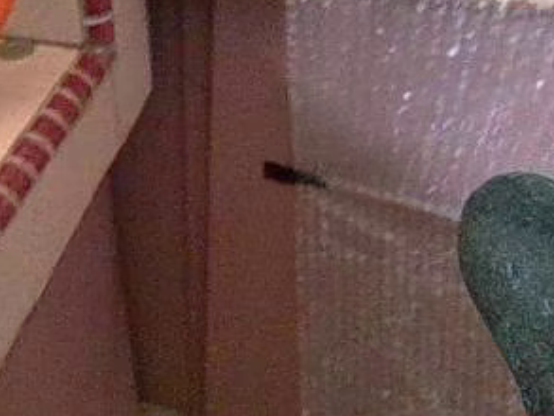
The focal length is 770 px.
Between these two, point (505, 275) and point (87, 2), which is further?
point (87, 2)

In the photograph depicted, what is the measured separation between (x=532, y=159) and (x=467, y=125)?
0.04 meters

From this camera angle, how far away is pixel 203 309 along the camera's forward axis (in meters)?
0.67

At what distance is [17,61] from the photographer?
0.38 meters

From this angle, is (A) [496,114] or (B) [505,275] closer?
(B) [505,275]

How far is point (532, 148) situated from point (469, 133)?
32mm

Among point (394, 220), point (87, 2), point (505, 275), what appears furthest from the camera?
point (394, 220)

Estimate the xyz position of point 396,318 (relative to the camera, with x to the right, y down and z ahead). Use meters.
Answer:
(0.082, 0.077, 0.554)

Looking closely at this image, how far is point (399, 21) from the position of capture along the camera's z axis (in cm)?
38.4

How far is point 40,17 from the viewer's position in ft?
1.27

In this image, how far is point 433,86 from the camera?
1.343 ft

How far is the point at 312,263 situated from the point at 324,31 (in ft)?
0.65

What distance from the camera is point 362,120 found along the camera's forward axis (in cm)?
44.7

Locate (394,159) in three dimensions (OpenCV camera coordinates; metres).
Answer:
(0.068, -0.029, 0.460)

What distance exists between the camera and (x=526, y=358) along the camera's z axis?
9.2 cm

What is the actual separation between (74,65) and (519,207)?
0.33 meters

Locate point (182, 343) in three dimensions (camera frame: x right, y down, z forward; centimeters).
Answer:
(-9.1, 12.8, 72.8)

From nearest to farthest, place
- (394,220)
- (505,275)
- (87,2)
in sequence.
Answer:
(505,275)
(87,2)
(394,220)

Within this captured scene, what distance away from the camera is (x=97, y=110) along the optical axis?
0.39m

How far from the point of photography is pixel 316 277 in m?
0.56

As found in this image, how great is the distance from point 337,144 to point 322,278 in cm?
12.4

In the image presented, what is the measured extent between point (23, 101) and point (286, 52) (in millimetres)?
149
